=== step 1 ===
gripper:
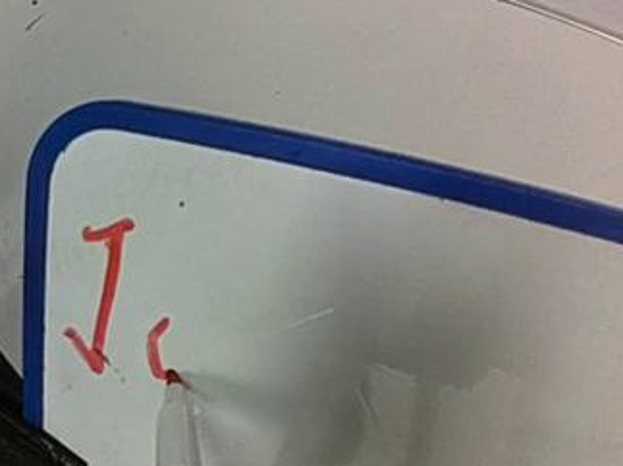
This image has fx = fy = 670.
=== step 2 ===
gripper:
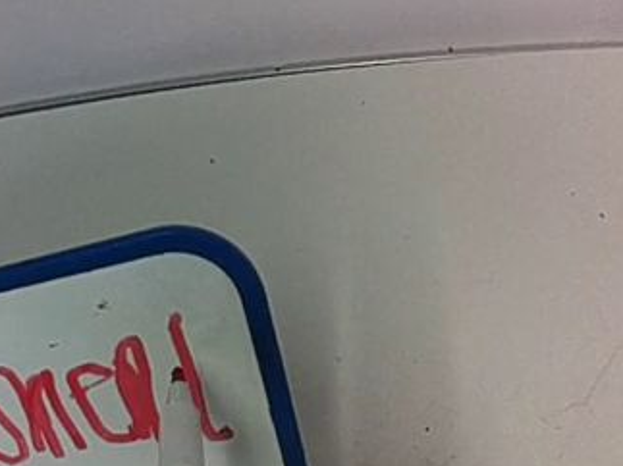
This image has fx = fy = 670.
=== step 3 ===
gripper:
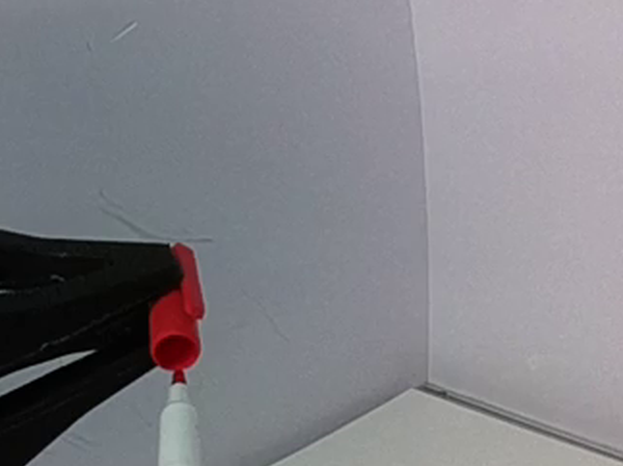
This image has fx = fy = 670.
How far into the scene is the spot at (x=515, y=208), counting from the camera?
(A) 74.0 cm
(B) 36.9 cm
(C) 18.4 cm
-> A
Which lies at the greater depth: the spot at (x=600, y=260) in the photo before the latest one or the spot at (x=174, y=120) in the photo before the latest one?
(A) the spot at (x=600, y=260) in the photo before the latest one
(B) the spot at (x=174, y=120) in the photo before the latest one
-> B
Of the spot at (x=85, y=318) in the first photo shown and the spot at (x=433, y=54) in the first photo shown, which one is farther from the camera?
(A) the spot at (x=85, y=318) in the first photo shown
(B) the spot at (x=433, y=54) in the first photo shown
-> B
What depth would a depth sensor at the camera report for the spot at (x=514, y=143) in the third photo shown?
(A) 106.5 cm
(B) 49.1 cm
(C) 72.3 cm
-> C
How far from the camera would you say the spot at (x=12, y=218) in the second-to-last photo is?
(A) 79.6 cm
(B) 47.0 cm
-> B
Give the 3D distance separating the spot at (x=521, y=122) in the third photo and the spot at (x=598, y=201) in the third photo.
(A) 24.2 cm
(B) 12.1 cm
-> B
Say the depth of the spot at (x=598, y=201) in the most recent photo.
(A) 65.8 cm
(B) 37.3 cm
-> A
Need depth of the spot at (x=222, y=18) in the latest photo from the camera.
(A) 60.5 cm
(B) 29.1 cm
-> A
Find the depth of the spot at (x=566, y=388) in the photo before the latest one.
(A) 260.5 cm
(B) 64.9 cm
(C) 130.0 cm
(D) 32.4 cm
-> D
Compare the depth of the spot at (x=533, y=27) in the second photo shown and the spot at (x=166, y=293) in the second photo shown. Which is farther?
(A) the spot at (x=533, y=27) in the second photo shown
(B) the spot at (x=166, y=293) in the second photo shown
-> A
